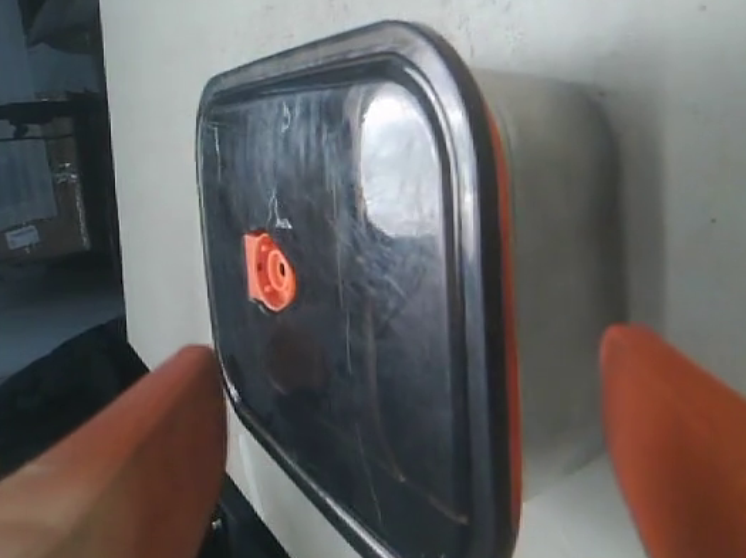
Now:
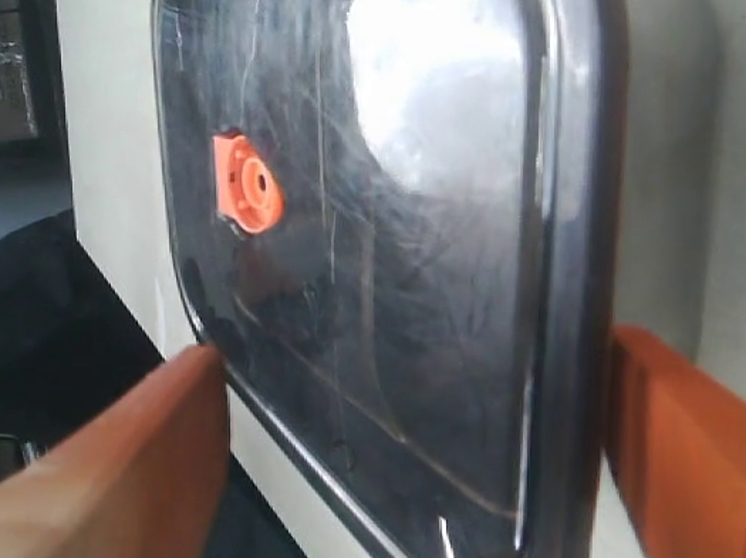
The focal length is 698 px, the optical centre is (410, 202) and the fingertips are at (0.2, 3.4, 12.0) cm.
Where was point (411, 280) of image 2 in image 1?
[384, 331]
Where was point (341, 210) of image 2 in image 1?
[336, 284]
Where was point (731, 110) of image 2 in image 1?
[627, 196]
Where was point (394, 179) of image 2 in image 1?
[369, 257]
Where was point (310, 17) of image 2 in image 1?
[309, 144]
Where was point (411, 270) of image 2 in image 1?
[383, 323]
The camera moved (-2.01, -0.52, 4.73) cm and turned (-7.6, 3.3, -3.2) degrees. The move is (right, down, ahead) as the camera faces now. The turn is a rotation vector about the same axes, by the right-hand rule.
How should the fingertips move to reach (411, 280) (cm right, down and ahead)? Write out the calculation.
In image 1: (384, 331)
Lens distortion: small
Corrected for the turn = (384, 331) rotated by (7.6, -3.3, 3.2) degrees = (340, 235)
Parallax in x = 340 - 411 = -71 px
Pixels from centre = 340 - 410 = -70 px
Depth = (focal length · move right - pixels from centre · move ahead) / parallax = (698 · (-2.01) - (-70) · 4.73) / (-71) = (-1402.98 - (-331.1)) / (-71) = -1071.88 / (-71) = 15.1 cm
Right of the camera = (x - centre x) · depth / focal length = (411 - 410) · 15.1 / 698 = 0.0 cm
Down from the camera = (y - centre y) · depth / focal length = (280 - 202) · 15.1 / 698 = 1.7 cm
Offset = (right, down, depth) - fingertips = (0.0, 1.7, 15.1) - (0.2, 3.4, 12.0) = (-0.2, -1.7, 3.1) cm
If I closed now, would that point be between the fingertips? no
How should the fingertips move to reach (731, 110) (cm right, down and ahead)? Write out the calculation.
In image 1: (627, 196)
Lens distortion: small
Corrected for the turn = (627, 196) rotated by (7.6, -3.3, 3.2) degrees = (588, 115)
Parallax in x = 588 - 731 = -143 px
Pixels from centre = 588 - 410 = 178 px
Depth = (focal length · move right - pixels from centre · move ahead) / parallax = (698 · (-2.01) - 178 · 4.73) / (-143) = (-1402.98 - 841.94) / (-143) = -2244.92 / (-143) = 15.7 cm
Right of the camera = (x - centre x) · depth / focal length = (731 - 410) · 15.7 / 698 = 7.2 cm
Down from the camera = (y - centre y) · depth / focal length = (110 - 202) · 15.7 / 698 = -2.1 cm
Offset = (right, down, depth) - fingertips = (7.2, -2.1, 15.7) - (0.2, 3.4, 12.0) = (7.0, -5.5, 3.7) cm
If I closed now, would that point be between the fingertips? no
